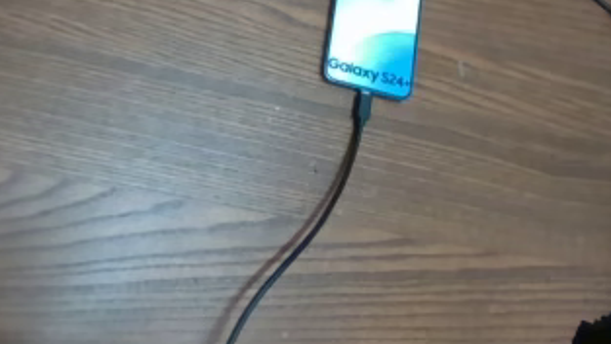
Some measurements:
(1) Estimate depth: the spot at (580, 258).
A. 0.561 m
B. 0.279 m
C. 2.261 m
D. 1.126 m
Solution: A
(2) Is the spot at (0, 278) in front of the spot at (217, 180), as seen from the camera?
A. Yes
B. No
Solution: A
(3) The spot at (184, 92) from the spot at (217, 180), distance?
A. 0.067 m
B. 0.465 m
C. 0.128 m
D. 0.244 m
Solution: A
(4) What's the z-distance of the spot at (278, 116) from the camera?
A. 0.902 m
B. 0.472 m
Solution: B
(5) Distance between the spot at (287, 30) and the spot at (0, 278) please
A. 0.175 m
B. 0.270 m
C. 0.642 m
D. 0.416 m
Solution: B
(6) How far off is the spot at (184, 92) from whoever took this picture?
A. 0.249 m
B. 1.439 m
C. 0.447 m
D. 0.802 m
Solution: C
